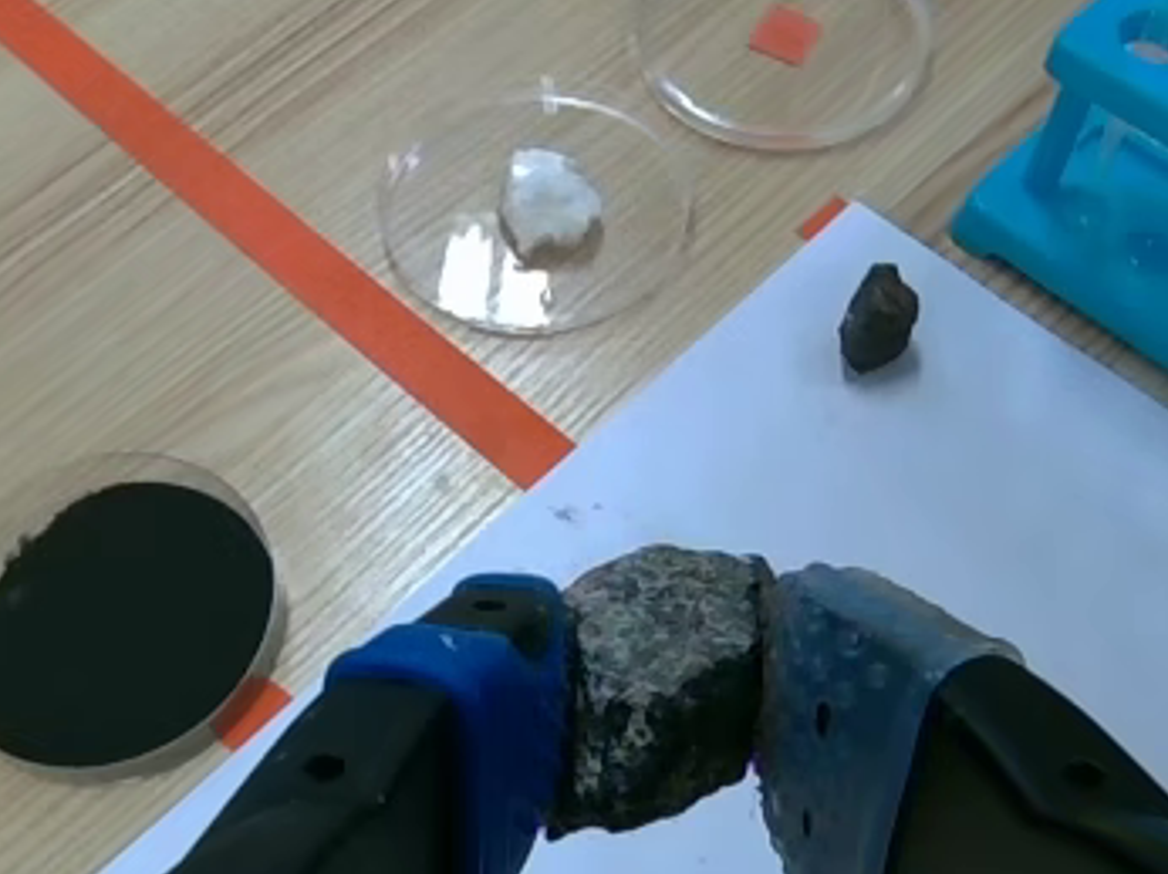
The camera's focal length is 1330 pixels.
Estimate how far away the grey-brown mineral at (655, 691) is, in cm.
13.7
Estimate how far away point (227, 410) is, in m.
0.368
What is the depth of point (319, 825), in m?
0.093
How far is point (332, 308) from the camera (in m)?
0.381
